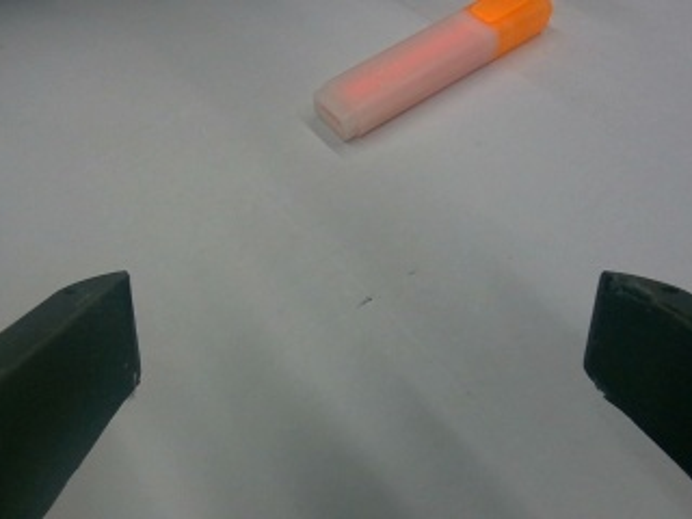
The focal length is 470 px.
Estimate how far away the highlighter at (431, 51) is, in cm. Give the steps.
Actual span ≈ 2.6 cm
Edge pixels: (419, 30), (449, 83)
Span in the image = √((449 - 419)² + (83 - 30)²) = 61 px
Depth = focal length · actual span / span in the image = 470 · 2.6 / 61 = 20.0 cm
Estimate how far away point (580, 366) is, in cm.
14.0
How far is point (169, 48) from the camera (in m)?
0.23
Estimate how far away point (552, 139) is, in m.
0.18
